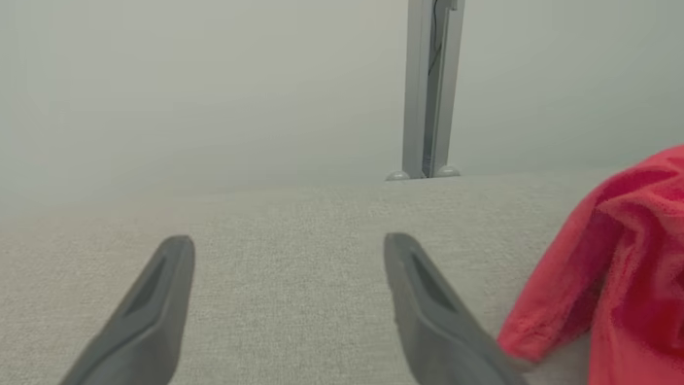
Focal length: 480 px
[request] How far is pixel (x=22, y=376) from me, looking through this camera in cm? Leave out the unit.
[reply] 23.2
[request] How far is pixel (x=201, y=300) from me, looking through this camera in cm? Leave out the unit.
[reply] 28.0
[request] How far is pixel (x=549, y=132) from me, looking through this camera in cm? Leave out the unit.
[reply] 72.3
